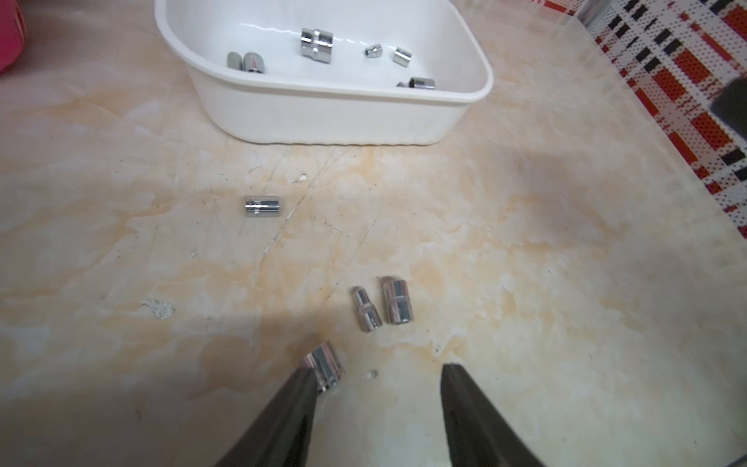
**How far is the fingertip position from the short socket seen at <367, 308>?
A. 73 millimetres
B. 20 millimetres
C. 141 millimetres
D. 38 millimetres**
A.

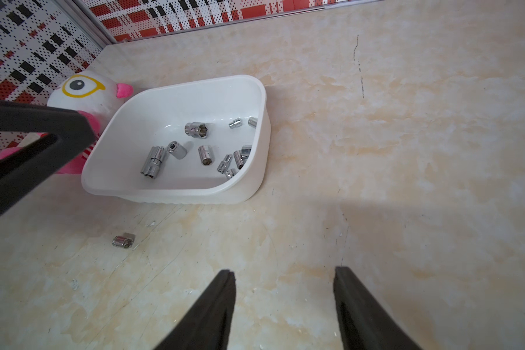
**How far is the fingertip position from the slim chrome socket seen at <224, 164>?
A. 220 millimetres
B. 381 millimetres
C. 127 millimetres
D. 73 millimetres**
A.

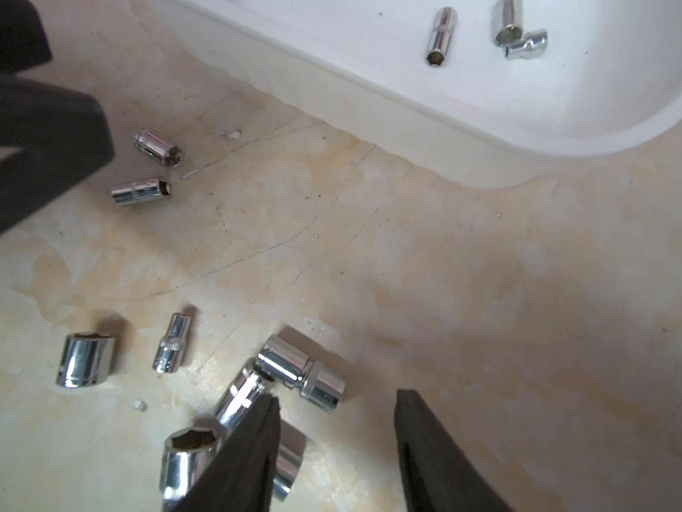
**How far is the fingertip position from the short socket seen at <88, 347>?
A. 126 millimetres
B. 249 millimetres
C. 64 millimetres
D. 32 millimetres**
A.

